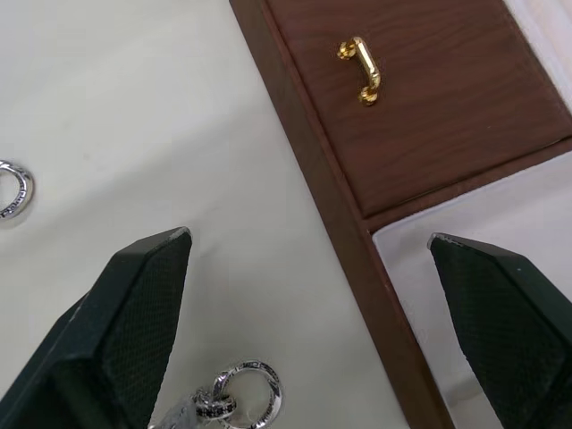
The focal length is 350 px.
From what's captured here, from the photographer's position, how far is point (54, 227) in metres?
0.109

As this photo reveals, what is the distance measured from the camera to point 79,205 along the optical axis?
111mm

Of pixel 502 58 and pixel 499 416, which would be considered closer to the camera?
pixel 499 416

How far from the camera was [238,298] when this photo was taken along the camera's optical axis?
10.8cm

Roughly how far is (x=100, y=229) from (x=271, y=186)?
0.056 meters

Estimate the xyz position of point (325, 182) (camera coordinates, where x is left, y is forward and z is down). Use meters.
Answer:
(-0.011, 0.101, -0.009)

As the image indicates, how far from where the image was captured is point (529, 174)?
123 millimetres

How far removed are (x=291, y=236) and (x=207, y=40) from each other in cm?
8.0

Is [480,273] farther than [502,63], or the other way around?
[502,63]

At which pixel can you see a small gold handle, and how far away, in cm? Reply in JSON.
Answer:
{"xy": [367, 61], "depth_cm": 9.8}

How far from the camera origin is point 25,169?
0.368 ft

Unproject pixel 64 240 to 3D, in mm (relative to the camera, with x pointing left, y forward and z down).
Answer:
(70, 108, 9)

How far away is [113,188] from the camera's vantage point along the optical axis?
0.374ft

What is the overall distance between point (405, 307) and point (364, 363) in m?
0.022

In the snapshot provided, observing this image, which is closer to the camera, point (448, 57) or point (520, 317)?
point (520, 317)

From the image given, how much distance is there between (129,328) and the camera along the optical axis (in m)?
0.062

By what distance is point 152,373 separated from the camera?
2.86 inches

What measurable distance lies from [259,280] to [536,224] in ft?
0.314
